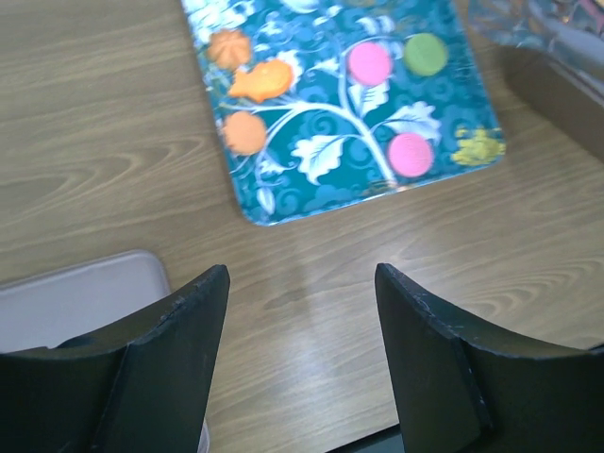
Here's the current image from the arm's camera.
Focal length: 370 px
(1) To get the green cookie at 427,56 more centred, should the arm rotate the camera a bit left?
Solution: no
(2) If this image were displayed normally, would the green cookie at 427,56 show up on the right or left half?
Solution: right
